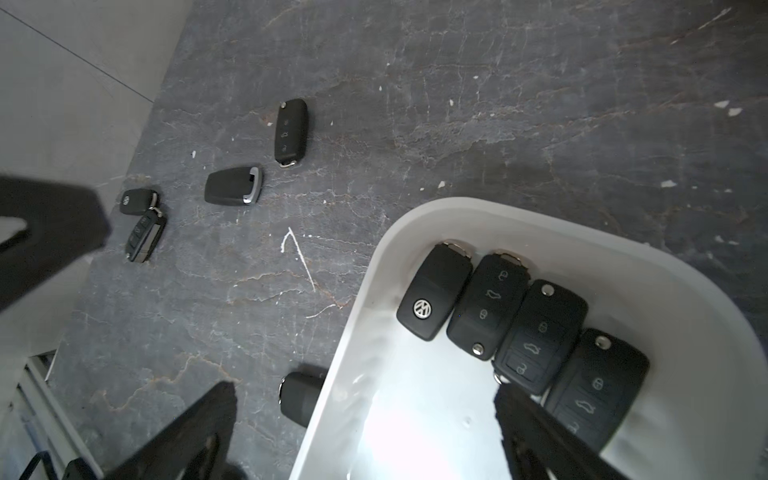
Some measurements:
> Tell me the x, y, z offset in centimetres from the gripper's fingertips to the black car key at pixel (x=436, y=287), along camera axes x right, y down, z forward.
4.7, -1.9, 9.5
